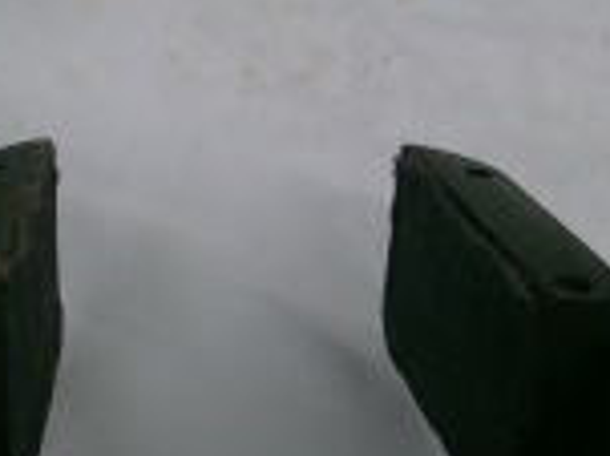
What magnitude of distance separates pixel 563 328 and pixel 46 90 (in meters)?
0.090

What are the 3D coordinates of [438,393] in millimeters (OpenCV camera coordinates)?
(12, 16, 90)

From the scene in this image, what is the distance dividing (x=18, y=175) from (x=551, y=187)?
3.33 inches

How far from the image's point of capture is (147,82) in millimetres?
138

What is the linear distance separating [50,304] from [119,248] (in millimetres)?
33

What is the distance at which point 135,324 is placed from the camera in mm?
117

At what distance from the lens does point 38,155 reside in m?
0.092

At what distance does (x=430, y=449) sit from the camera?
0.381ft

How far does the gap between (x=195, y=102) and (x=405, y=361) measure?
0.057 meters

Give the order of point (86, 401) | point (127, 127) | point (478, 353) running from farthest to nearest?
point (127, 127), point (86, 401), point (478, 353)

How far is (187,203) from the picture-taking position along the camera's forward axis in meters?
0.128

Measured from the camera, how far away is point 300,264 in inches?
4.97

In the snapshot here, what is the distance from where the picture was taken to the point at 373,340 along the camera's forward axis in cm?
12.2

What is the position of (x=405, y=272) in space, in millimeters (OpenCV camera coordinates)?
(10, 5, 98)

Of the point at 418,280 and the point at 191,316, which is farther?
the point at 191,316

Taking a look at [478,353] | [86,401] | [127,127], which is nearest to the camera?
[478,353]

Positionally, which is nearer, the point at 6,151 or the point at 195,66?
the point at 6,151

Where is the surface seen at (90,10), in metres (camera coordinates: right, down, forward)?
(-0.036, -0.037, 0.143)

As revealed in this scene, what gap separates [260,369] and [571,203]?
0.055 m

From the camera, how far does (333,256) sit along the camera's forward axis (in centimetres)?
12.8

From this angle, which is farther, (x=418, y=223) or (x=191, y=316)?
(x=191, y=316)

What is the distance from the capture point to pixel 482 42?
15.3cm

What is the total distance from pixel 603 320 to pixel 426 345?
0.075 feet
